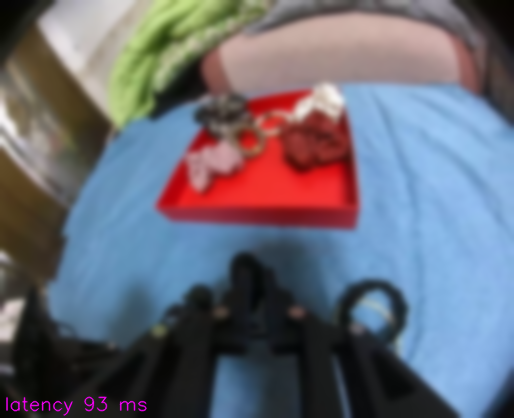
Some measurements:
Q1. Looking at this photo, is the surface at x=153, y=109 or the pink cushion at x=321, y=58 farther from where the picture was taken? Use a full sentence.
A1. Of the surface at x=153, y=109 and the pink cushion at x=321, y=58, the one farther from the camera is the surface at x=153, y=109.

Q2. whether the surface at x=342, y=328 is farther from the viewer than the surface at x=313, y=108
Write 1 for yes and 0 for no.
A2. 0

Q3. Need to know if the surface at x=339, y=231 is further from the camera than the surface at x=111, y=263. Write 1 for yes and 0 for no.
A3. 0

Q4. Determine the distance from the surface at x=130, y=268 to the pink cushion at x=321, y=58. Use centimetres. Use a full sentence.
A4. The straight-line distance between the surface at x=130, y=268 and the pink cushion at x=321, y=58 is 55.1 cm.

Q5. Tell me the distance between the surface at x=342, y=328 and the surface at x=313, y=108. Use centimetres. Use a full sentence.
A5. The real-world distance between the surface at x=342, y=328 and the surface at x=313, y=108 is approximately 25.3 cm.

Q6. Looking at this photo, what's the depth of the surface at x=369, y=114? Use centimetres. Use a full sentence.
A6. The photo places the surface at x=369, y=114 at a depth of 23.4 cm.

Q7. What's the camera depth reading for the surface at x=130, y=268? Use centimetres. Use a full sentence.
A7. Relative to the camera, the surface at x=130, y=268 sits at a depth of 24.2 cm.

